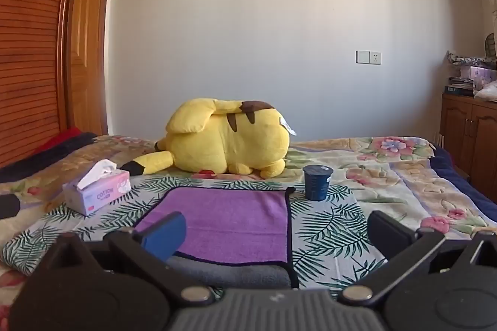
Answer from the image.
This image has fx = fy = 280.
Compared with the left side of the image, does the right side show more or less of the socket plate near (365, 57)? More.
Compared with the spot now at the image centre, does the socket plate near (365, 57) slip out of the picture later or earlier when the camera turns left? Earlier.
